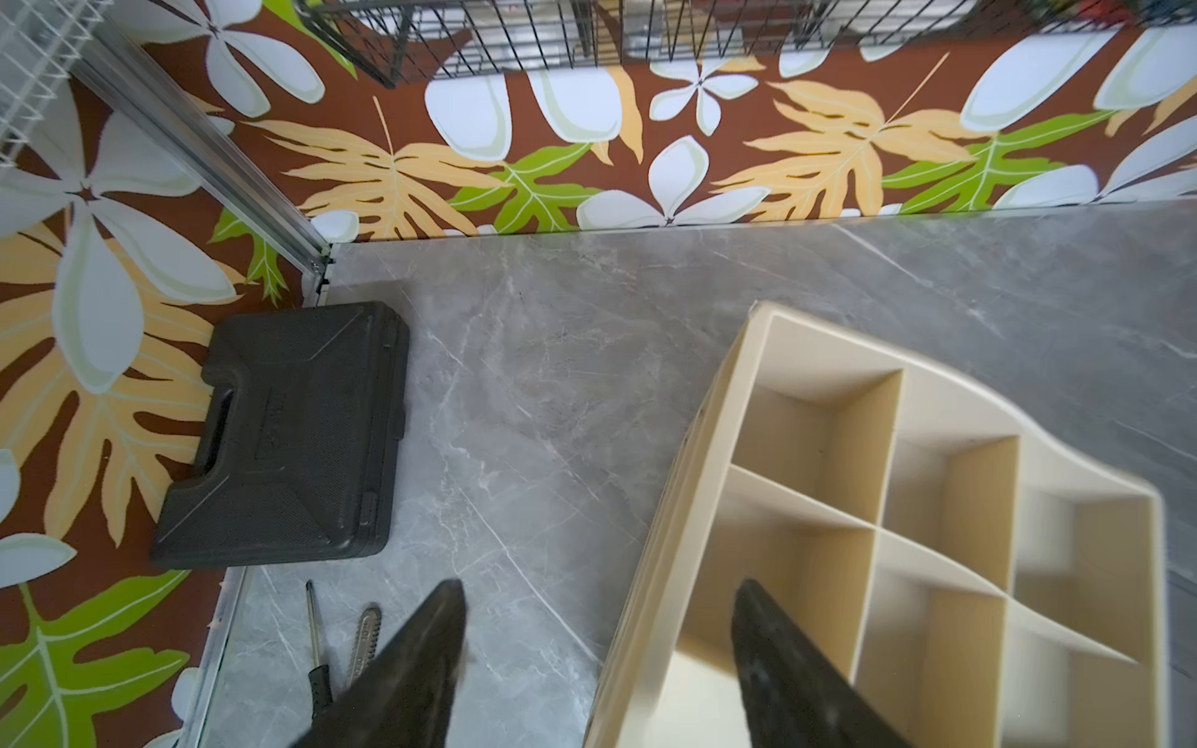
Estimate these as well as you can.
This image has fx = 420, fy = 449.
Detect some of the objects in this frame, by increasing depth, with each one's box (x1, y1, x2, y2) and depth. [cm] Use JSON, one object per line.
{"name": "black screwdriver", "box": [305, 580, 333, 722], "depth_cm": 35.6}
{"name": "black plastic tool case", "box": [151, 302, 409, 568], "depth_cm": 37.9}

